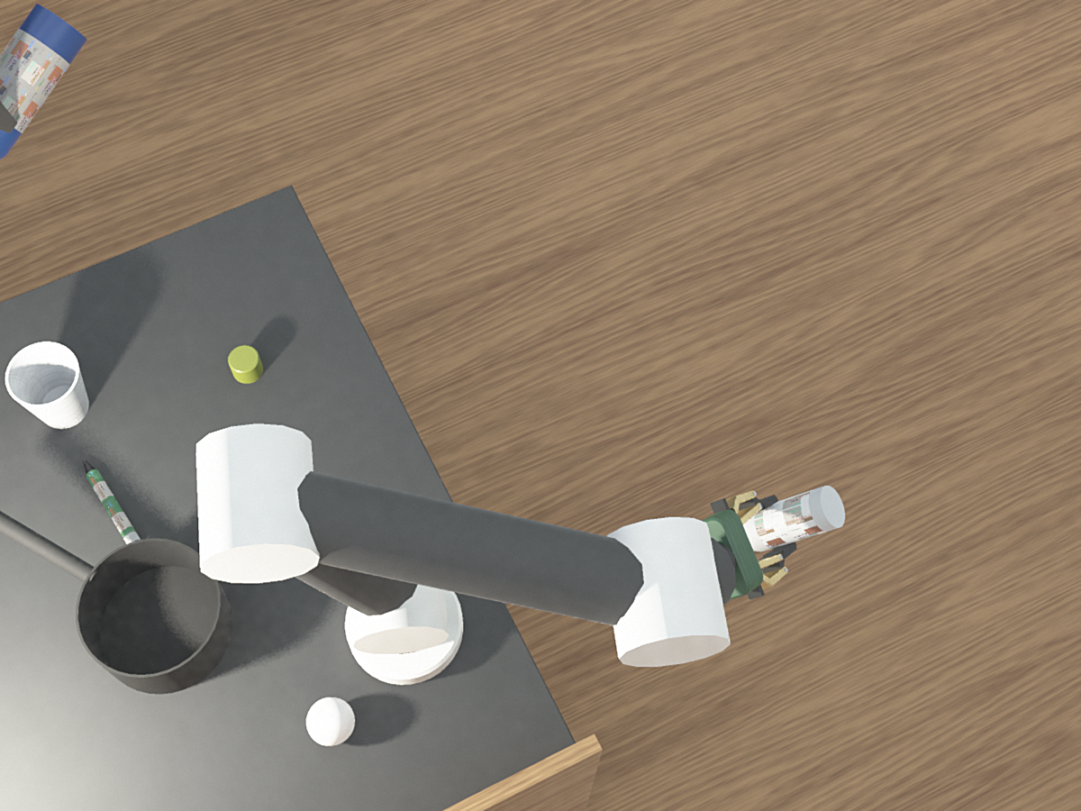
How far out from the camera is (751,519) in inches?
63.83

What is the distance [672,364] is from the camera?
2752mm

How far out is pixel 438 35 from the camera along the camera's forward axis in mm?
3061

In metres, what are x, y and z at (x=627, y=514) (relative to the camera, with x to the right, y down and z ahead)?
(0.157, 0.196, 2.626)

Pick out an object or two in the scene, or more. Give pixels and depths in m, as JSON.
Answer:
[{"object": "pot", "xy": [143, 610], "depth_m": 1.808}, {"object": "ball", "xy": [331, 721], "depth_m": 1.703}]

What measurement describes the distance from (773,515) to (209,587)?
2.345 feet

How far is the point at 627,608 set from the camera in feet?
4.544

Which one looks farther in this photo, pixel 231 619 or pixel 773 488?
pixel 773 488

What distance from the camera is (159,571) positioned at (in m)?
1.829

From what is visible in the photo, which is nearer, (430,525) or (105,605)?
(430,525)

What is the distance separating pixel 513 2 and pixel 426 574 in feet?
6.617

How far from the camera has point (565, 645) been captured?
2.524 meters

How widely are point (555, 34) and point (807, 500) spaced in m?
1.753

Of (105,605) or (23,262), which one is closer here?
(105,605)

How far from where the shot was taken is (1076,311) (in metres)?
2.813

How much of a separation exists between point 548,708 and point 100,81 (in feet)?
6.075

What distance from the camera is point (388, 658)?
175.7cm

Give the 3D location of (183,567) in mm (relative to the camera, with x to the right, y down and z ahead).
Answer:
(-450, 204, 1831)
